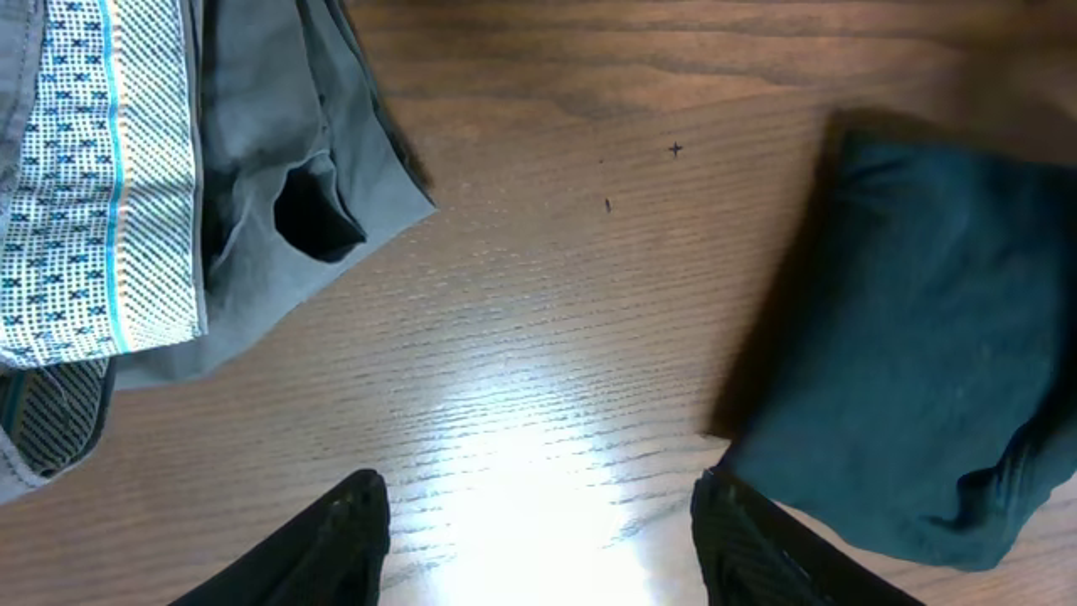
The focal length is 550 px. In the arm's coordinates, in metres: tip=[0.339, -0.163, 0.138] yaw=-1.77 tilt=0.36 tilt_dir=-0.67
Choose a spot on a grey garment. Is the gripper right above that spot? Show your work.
Grey garment: at (312, 199)
Going straight down, the gripper lands at: (484, 333)
Offset right in the picture: about -0.062 m
Offset up in the picture: about 0.055 m
Picture right, in the arm's axes = (cos(yaw), sin(yaw)) = (cos(-1.77), sin(-1.77)) = (-0.198, -0.980)
Picture up, in the arm's axes = (-sin(yaw), cos(yaw)) = (0.980, -0.198)
Move = offset right * picture right + offset up * picture up = -0.062 * (-0.198, -0.980) + 0.055 * (0.980, -0.198) = (0.066, 0.050) m
Target = tip + move = (0.339, -0.163) + (0.066, 0.050) = (0.405, -0.113) m
Length of the move = sqrt(0.066^2 + 0.050^2) = 0.083 m
Lined up (within 0.02 m)? 0.083 >= 0.02, so no
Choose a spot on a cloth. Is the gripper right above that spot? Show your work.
Cloth: at (911, 438)
Going straight down, the gripper lands at: (484, 333)
Offset right in the picture: about 0.185 m
Offset up in the picture: about -0.043 m
Picture right, in the arm's axes = (cos(yaw), sin(yaw)) = (cos(-1.77), sin(-1.77)) = (-0.198, -0.980)
Picture up, in the arm's axes = (-sin(yaw), cos(yaw)) = (0.980, -0.198)
Move = offset right * picture right + offset up * picture up = 0.185 * (-0.198, -0.980) + (-0.043) * (0.980, -0.198) = (-0.079, -0.173) m
Target = tip + move = (0.339, -0.163) + (-0.079, -0.173) = (0.260, -0.336) m
Length of the move = sqrt((-0.079)^2 + (-0.173)^2) = 0.190 m
Lined up (within 0.02 m)? 0.190 >= 0.02, so no
